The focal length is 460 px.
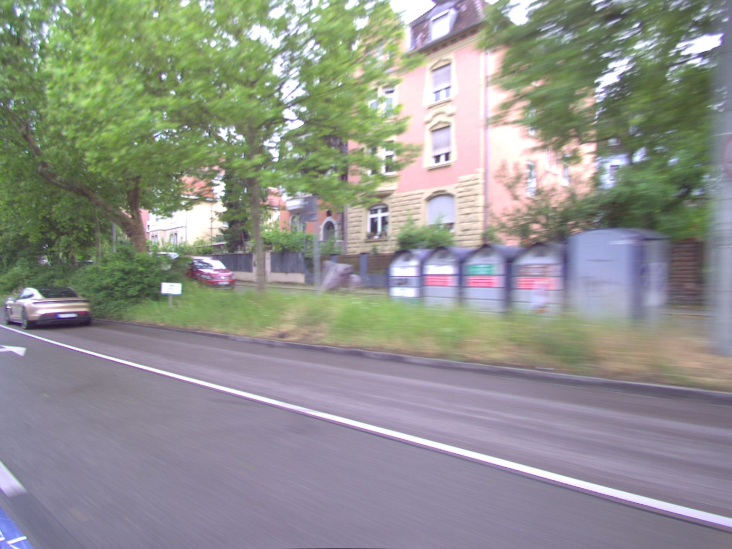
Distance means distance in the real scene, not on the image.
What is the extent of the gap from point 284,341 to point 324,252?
16.1 meters

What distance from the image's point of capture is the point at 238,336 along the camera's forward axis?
10.9 m

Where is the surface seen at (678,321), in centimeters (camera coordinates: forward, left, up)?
(629, -413, -61)

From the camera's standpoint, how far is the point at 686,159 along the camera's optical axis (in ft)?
48.8

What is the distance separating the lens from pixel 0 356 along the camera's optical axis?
9027 mm

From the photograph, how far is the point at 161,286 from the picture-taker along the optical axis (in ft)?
55.9

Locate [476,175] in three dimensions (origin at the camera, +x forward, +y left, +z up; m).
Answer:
(21.81, -5.19, 4.53)

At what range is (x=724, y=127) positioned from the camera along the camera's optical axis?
5.79 m

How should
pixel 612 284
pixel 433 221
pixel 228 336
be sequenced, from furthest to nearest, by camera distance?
1. pixel 433 221
2. pixel 228 336
3. pixel 612 284

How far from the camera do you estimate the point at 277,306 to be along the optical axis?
11961mm

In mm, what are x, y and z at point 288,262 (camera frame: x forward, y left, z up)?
(28062, 4814, 726)

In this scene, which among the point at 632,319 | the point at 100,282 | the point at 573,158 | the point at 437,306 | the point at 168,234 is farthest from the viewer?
the point at 168,234

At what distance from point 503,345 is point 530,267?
81.8 inches

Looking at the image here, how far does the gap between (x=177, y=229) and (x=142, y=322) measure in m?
38.1

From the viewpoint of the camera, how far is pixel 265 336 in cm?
1061

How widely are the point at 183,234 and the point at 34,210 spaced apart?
77.9ft

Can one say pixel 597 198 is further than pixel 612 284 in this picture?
Yes

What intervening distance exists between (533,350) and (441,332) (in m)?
1.62

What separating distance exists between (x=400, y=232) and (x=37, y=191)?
19056 millimetres

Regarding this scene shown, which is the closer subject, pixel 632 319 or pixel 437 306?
pixel 632 319

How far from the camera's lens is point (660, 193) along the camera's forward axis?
14.3 metres

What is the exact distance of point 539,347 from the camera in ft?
22.5

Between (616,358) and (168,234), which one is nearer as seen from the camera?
(616,358)
